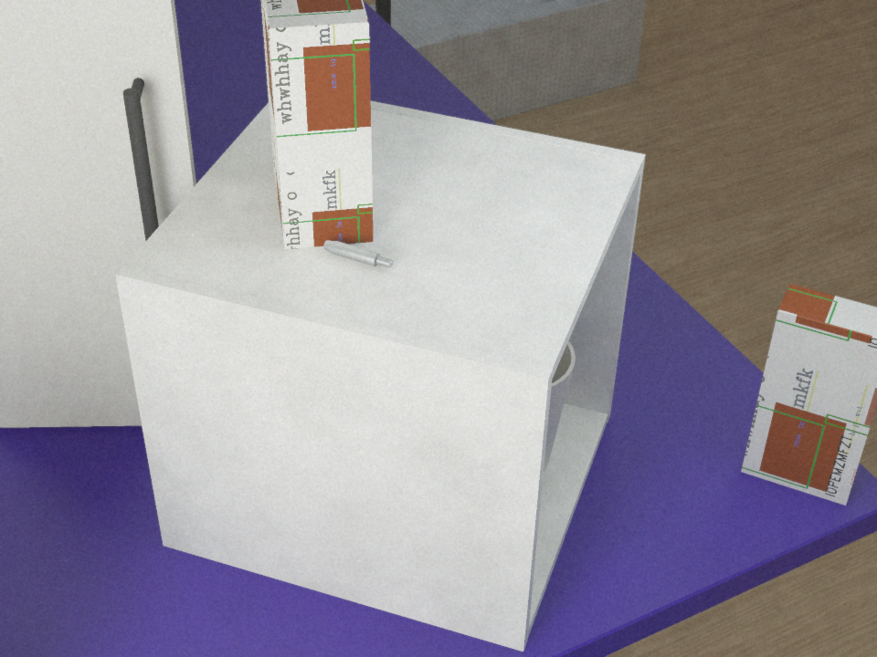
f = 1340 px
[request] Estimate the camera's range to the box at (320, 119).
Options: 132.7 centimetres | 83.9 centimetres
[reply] 83.9 centimetres
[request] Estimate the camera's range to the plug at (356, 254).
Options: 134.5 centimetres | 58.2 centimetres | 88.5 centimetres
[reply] 88.5 centimetres
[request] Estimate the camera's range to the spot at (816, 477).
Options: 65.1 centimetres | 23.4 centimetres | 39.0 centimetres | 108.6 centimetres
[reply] 108.6 centimetres
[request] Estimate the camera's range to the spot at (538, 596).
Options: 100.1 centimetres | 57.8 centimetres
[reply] 100.1 centimetres
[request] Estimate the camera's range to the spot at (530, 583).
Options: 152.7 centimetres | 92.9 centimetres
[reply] 92.9 centimetres
